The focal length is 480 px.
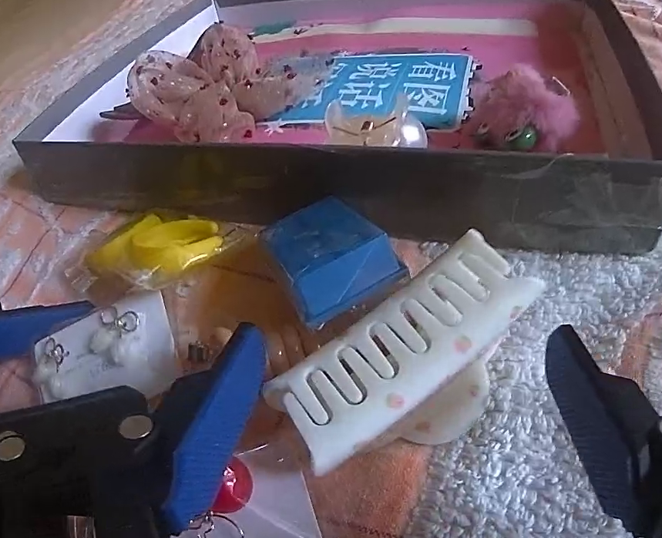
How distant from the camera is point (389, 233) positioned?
167 mm

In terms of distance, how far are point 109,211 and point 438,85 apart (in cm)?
17.9

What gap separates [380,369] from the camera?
11.1 cm

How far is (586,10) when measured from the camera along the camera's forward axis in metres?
0.25

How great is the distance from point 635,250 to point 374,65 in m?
0.18

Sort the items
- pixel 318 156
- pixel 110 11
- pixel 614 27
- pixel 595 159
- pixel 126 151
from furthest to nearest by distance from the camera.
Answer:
pixel 110 11, pixel 614 27, pixel 126 151, pixel 318 156, pixel 595 159

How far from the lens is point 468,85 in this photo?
223 millimetres

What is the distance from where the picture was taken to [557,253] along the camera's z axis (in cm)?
14.8

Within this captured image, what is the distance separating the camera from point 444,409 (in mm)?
129

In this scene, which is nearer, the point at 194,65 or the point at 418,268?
the point at 418,268

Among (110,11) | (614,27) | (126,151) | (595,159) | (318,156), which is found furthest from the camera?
(110,11)

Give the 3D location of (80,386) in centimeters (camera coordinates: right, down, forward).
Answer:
(-8.9, 4.3, 14.7)

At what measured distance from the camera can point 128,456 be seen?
74mm

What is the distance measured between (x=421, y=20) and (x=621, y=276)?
0.24 m

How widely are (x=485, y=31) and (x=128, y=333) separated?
275 millimetres

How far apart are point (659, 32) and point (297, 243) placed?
303mm

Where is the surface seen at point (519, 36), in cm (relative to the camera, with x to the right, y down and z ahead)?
(11.9, -15.0, 26.2)

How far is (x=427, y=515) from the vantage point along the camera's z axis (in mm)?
111

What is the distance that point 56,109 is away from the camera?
0.764ft

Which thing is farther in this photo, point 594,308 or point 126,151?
point 126,151

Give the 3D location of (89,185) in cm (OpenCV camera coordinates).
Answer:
(-11.8, -3.6, 20.5)

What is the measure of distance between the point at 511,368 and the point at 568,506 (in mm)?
46

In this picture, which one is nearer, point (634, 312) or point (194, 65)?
point (634, 312)
